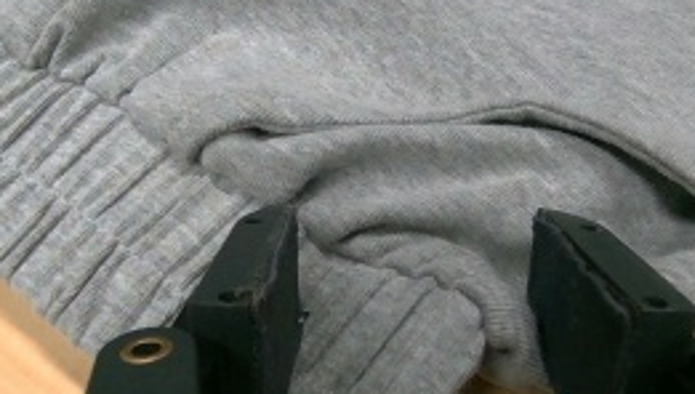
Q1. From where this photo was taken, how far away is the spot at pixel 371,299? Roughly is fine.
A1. 0.09 m.

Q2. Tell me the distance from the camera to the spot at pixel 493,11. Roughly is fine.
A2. 0.13 m.

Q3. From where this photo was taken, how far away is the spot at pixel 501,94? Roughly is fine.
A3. 0.12 m.

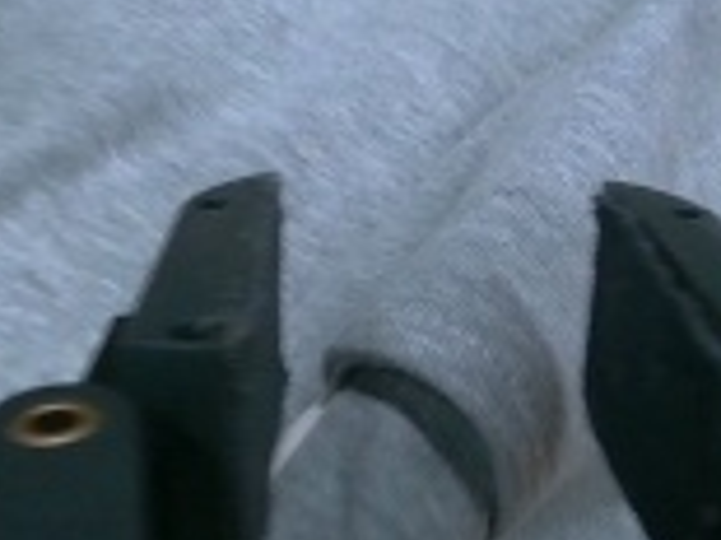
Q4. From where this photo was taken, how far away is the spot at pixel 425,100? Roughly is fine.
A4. 0.18 m.

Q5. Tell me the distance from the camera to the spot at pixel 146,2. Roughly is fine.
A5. 0.19 m.

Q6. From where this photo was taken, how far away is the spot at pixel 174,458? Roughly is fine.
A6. 0.07 m.

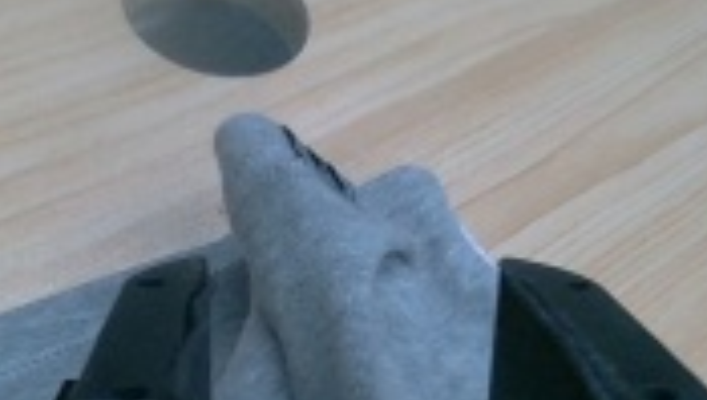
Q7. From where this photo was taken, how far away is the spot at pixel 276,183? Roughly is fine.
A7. 0.18 m.

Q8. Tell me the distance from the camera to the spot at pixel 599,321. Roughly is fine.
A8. 0.09 m.

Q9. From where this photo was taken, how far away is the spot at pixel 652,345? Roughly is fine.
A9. 0.08 m.

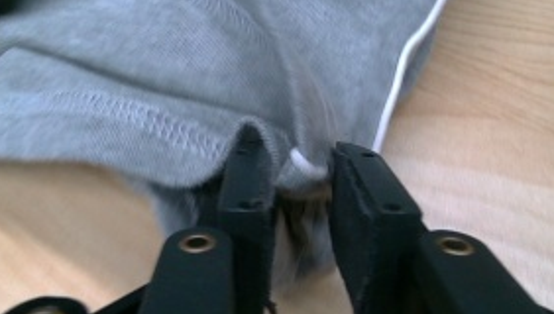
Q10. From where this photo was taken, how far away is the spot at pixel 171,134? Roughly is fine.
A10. 0.10 m.

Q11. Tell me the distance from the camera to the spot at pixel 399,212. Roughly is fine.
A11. 0.07 m.

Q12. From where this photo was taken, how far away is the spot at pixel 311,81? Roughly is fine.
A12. 0.12 m.

